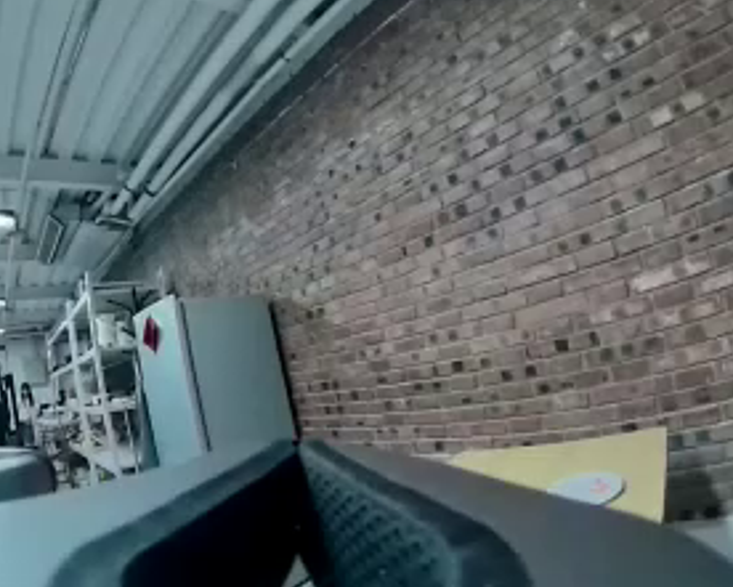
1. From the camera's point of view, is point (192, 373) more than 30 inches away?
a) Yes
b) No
a
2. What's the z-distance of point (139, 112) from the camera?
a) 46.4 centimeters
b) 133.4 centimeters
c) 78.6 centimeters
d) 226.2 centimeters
d
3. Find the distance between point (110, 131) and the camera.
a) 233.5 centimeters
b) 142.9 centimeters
a
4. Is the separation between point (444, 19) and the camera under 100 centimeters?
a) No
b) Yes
a
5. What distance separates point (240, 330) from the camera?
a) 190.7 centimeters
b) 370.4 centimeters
a
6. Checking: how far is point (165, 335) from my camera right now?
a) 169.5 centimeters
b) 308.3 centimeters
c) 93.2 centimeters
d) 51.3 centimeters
a
